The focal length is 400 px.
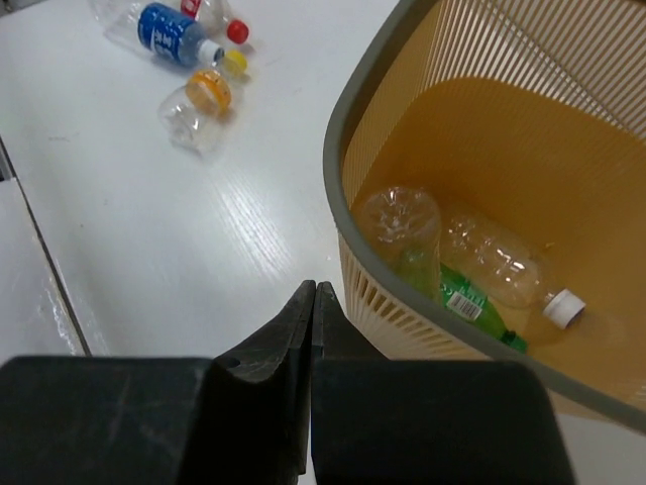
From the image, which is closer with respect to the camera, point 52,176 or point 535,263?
point 535,263

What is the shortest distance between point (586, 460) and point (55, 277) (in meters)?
0.62

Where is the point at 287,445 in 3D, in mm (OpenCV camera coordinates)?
(-7, 33, 64)

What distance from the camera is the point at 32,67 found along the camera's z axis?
574 mm

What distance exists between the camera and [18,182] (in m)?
0.51

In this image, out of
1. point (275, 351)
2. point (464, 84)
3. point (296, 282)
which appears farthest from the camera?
point (296, 282)

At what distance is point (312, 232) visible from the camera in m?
0.49

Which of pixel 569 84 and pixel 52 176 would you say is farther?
pixel 52 176

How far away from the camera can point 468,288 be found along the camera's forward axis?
39.9 cm

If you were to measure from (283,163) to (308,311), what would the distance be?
0.43 metres

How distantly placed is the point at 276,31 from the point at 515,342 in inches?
21.36

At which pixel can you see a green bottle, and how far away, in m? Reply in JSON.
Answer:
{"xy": [459, 300], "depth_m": 0.392}

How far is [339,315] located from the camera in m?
0.11

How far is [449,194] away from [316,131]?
203mm

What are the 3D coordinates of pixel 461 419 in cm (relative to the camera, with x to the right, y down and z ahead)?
(1.0, 1.4, 3.1)

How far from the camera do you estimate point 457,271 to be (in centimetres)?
41.6

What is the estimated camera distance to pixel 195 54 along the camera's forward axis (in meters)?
0.55

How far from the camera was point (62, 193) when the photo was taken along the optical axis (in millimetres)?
501

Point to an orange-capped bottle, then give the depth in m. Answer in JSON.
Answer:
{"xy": [202, 99], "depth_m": 0.519}
